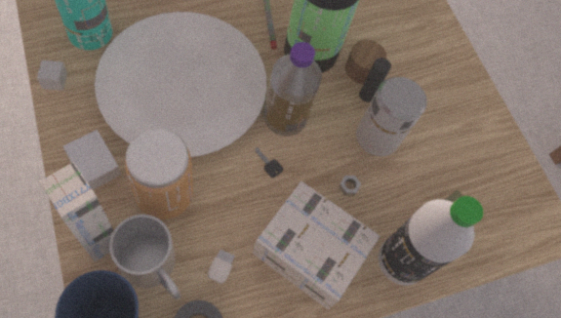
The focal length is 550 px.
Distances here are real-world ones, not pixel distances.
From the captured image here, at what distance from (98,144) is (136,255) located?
0.160m

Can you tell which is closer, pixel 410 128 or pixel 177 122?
pixel 410 128

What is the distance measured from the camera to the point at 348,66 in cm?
86.3

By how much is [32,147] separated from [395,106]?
1.388 m

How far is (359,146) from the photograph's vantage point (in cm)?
83.0

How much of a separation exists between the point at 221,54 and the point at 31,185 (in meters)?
1.101

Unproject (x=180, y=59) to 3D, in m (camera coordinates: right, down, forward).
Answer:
(-0.155, -0.154, 0.850)

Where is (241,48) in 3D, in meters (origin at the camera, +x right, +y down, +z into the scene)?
(-0.061, -0.174, 0.861)

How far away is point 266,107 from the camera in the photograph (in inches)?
31.26

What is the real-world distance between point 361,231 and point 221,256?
0.183 m

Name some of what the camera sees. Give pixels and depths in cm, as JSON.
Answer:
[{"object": "bottle", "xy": [292, 91], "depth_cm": 71.2}, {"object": "box", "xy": [79, 210], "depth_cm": 55.7}, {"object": "jar", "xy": [160, 173], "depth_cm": 63.9}, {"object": "cup", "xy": [98, 313], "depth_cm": 68.4}]

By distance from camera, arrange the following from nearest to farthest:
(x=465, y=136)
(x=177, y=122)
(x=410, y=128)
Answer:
(x=410, y=128) → (x=177, y=122) → (x=465, y=136)

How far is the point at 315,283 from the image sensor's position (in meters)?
0.676

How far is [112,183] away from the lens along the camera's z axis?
75.9 cm

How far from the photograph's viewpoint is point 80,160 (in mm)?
736

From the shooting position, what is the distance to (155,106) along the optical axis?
0.811 meters

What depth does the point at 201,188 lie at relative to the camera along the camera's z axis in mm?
772

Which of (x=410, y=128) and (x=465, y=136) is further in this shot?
(x=465, y=136)
